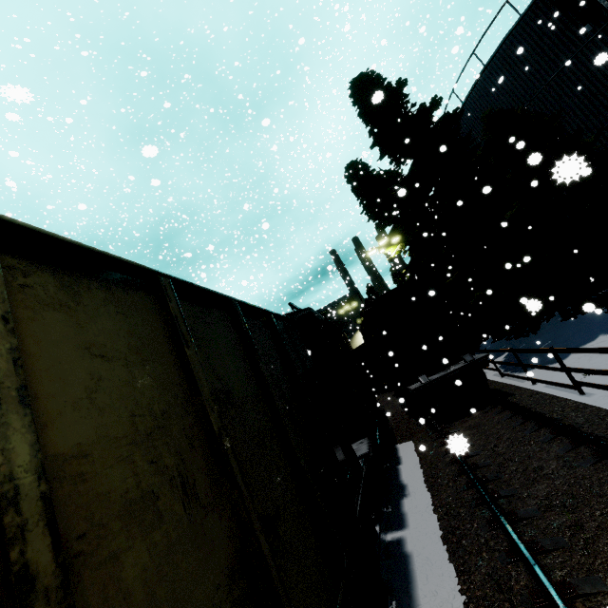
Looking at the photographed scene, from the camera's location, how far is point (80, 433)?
4.20 feet

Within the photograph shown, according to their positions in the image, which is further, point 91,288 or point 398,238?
point 398,238

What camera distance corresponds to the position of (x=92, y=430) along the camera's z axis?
1.33 m

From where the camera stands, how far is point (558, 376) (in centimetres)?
991

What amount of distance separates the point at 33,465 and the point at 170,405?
2.74 ft

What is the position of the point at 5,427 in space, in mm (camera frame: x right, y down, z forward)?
(-978, 406, 995)

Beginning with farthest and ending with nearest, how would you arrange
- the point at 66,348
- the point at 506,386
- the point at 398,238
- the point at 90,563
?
1. the point at 398,238
2. the point at 506,386
3. the point at 66,348
4. the point at 90,563

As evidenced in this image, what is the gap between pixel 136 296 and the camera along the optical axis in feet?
6.72

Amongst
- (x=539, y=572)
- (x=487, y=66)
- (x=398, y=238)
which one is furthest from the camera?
(x=398, y=238)

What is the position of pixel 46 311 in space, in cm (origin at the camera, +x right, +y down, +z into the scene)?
(-120, 3, 141)

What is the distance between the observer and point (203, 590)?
1.44 m

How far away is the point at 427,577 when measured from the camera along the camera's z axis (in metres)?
4.36

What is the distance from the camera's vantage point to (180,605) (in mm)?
1309

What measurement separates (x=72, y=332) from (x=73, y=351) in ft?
0.34

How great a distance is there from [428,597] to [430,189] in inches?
656

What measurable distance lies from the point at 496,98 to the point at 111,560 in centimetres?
2094

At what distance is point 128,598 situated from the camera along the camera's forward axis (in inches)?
45.2

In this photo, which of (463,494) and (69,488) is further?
(463,494)

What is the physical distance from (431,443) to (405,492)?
8.80 ft

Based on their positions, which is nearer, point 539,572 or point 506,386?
point 539,572

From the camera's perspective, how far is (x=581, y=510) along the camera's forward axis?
420 cm

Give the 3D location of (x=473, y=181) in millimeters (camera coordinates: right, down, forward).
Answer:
(7461, -5371, 13375)

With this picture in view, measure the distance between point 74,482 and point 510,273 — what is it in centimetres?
1513
